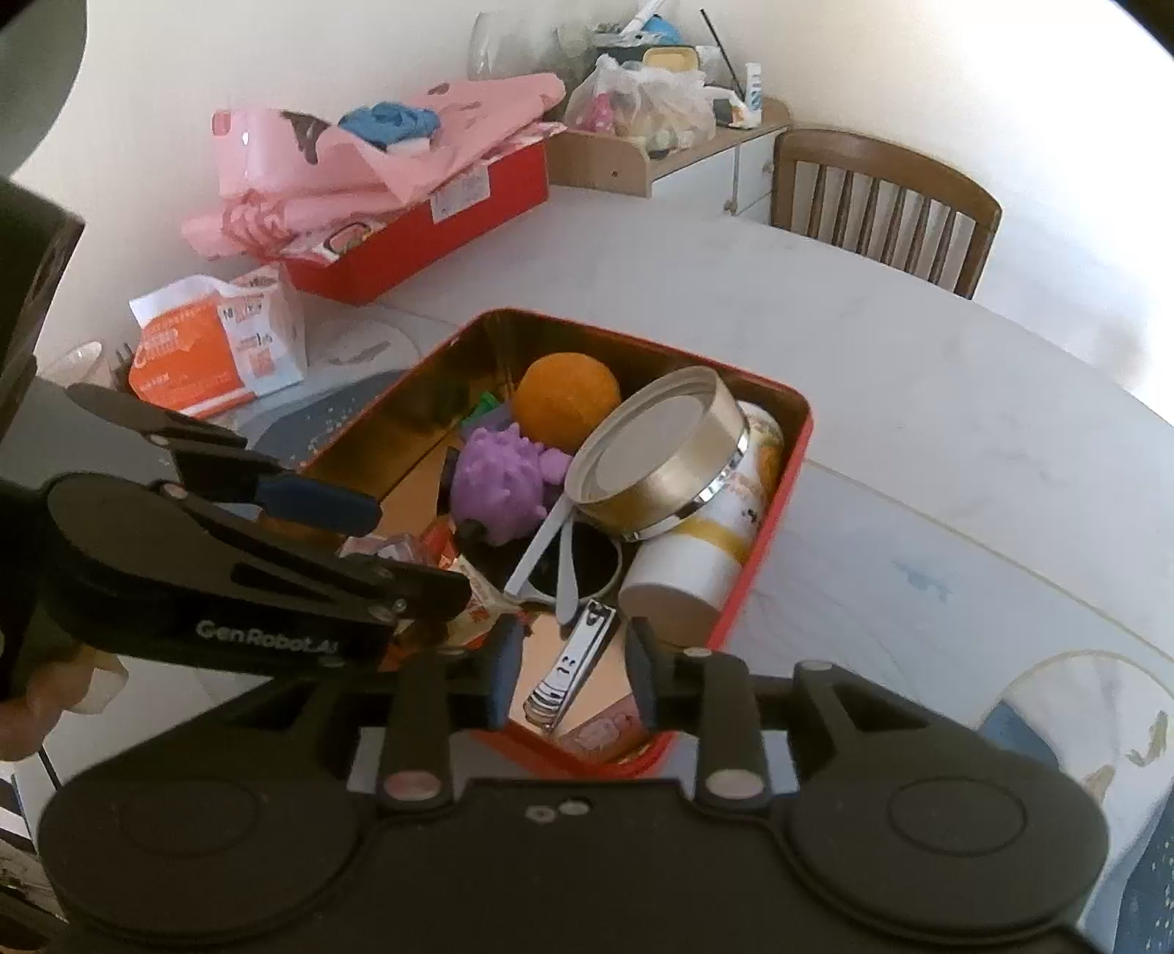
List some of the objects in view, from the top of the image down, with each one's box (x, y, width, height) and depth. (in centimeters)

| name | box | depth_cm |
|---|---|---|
| white plastic bag | [565, 54, 151, 102] | 57.0 |
| white cylindrical container | [745, 63, 18, 65] | 72.3 |
| pink plastic bag | [182, 73, 383, 185] | 32.6 |
| brown wooden chair | [771, 129, 231, 170] | 71.7 |
| red cardboard box | [285, 142, 264, 163] | 48.3 |
| orange tissue pack | [128, 264, 179, 154] | 31.3 |
| orange fruit | [511, 352, 110, 103] | 24.6 |
| gold round lid | [565, 366, 183, 174] | 19.5 |
| white cylindrical container | [619, 402, 164, 245] | 18.2 |
| purple spiky toy | [450, 423, 120, 123] | 22.1 |
| silver nail clipper | [523, 599, 94, 133] | 20.0 |

